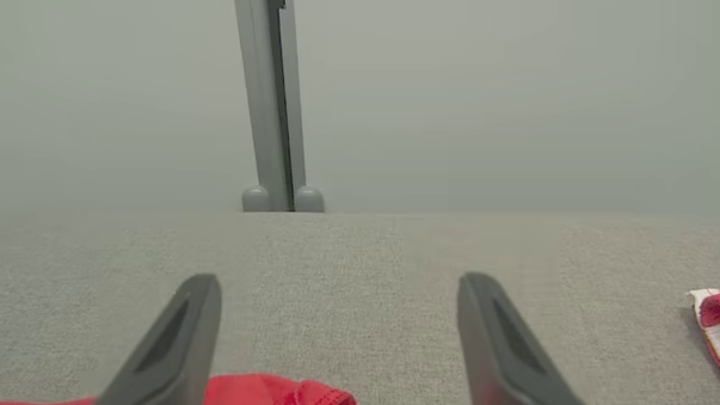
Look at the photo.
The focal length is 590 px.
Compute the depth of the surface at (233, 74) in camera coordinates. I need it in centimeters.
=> approx. 75.2 centimeters
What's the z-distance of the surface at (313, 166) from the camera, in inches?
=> approx. 31.6 inches
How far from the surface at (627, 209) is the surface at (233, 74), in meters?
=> approx. 0.543 meters
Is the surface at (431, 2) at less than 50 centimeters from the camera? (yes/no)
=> no
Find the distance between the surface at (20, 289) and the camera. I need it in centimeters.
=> approx. 36.2 centimeters
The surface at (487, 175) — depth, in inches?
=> approx. 31.1 inches
